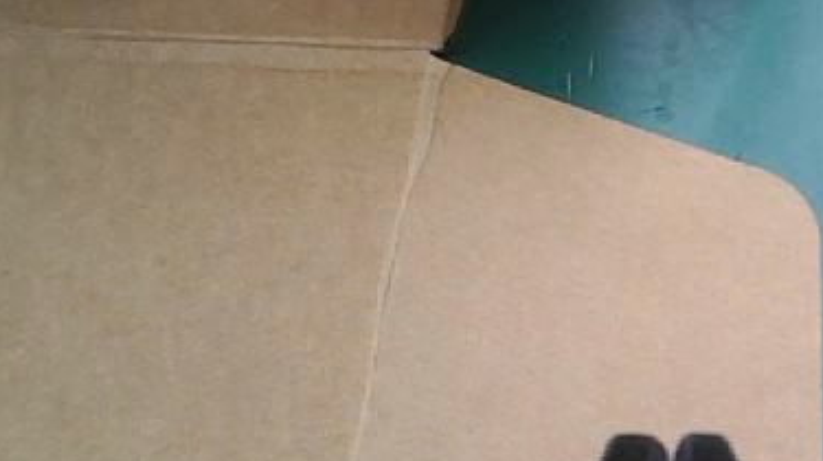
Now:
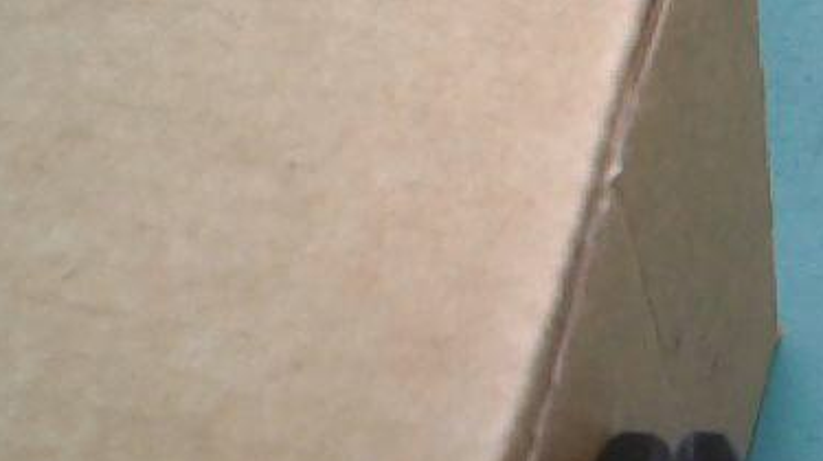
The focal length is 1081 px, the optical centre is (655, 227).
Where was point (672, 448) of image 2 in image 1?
on the gripper
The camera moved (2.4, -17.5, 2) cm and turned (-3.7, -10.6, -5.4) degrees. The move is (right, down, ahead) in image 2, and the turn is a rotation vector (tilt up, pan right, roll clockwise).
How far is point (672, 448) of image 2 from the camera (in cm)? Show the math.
Same point in image 1: it moves with the camera, so can't triangulate
Estimated depth ≈ 15.0 cm
